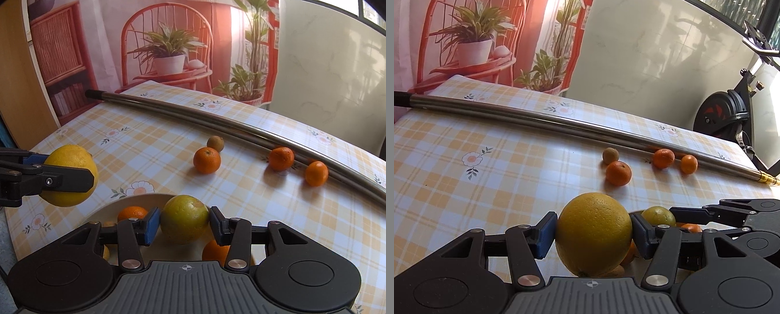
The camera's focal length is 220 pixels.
Q1. Please give distance of the bench at pixel (x=451, y=172) from the spot at (x=500, y=242).
A1. Straight-line distance, the bench at pixel (x=451, y=172) to the spot at (x=500, y=242): 22.1 cm.

Q2. Assess if the spot at (x=681, y=294) is at a larger distance from the camera than the bench at pixel (x=451, y=172). Return a boolean.
A2. False

Q3. The spot at (x=752, y=57) is further than the spot at (x=500, y=242) by how much?
A3. The depth offset of the spot at (x=752, y=57) relative to the spot at (x=500, y=242) is 110.3 cm.

Q4. dist the spot at (x=711, y=217) to the spot at (x=752, y=57)?
A4. The straight-line distance between the spot at (x=711, y=217) and the spot at (x=752, y=57) is 173.6 cm.

Q5. How far away from the viewer does the spot at (x=711, y=217) sit?
A5. Relative to the camera, the spot at (x=711, y=217) sits at a depth of 20.4 cm.

